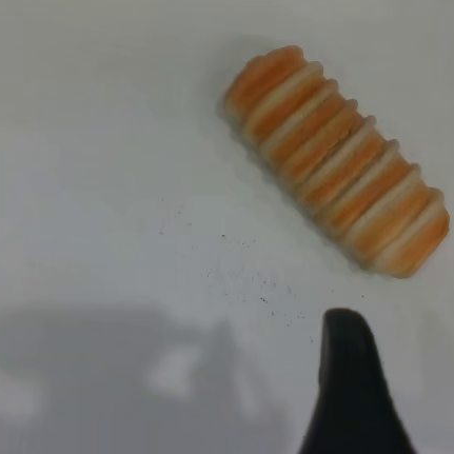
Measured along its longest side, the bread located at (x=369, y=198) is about 13 cm.
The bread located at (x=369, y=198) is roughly 5 cm across.
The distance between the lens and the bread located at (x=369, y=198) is 31 cm.
